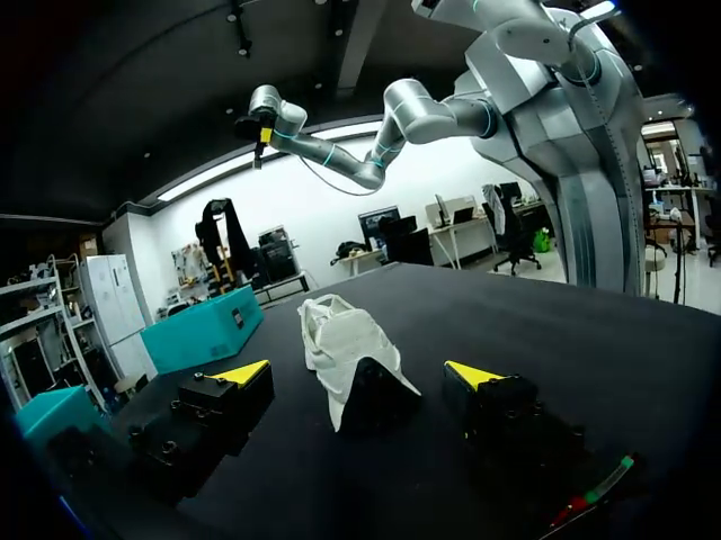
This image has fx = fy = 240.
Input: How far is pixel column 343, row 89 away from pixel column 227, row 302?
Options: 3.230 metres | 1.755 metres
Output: 3.230 metres
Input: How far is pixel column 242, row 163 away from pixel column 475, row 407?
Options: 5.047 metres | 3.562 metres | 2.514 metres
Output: 3.562 metres
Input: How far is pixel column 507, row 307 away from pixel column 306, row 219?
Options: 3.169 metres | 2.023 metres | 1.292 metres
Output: 3.169 metres
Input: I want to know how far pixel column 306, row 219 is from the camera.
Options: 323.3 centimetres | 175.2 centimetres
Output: 323.3 centimetres
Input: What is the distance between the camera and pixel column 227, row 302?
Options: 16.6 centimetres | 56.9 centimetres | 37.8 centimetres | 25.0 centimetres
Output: 56.9 centimetres
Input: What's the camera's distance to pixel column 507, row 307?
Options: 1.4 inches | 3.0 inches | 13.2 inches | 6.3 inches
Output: 13.2 inches
